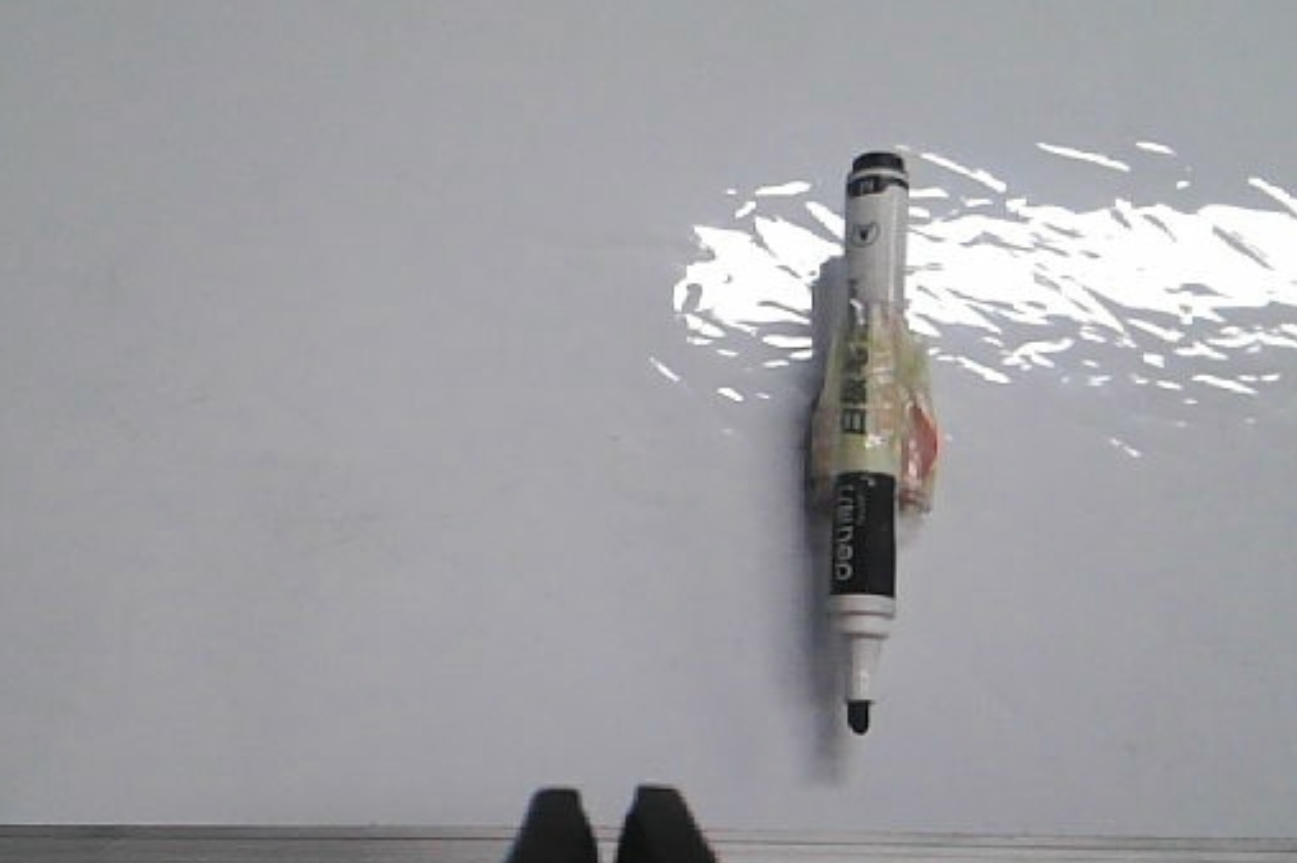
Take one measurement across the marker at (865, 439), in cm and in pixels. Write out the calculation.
Physical span ≈ 13.5 cm
Edges: (862, 731), (869, 154)
Apparent span = √((869 − 862)² + (731 − 154)²) = 577 px
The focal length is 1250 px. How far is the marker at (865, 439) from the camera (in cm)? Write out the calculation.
Distance = focal length × physical span ÷ apparent span = 1250 × 13.5 ÷ 577 = 29.2 cm
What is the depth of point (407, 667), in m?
0.294
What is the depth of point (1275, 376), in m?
0.322
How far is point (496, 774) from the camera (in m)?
0.287
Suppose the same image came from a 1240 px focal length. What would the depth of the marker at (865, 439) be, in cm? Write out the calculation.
Distance = focal length × physical span ÷ apparent span = 1240 × 13.5 ÷ 577 = 29.0 cm
